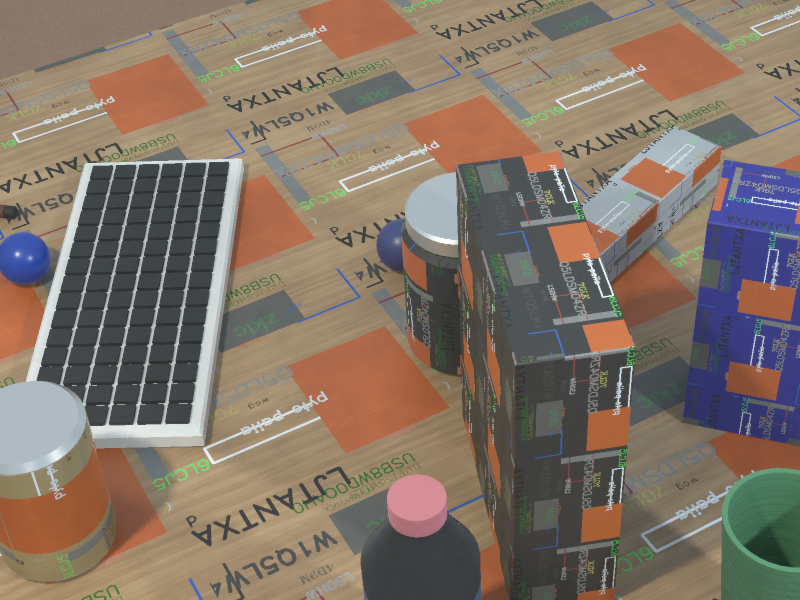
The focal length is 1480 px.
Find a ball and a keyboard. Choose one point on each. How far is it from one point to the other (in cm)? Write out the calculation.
Ball: at (24, 258), depth ≈ 109.5 cm
Keyboard: at (142, 298), depth ≈ 107.9 cm
Difference across the image ≈ 9.5 cm
Depth difference = 109.5 − 107.9 = 1.6 cm
Distance = √(difference across the image² + depth difference²) = √(9.5² + 1.6²) = 9.6 cm
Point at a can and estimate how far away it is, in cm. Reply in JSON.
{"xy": [50, 484], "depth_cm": 85.7}
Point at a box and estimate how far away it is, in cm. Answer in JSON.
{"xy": [542, 377], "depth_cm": 74.5}
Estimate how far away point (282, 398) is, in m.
1.023
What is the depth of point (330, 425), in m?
1.002
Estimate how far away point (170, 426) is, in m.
0.990
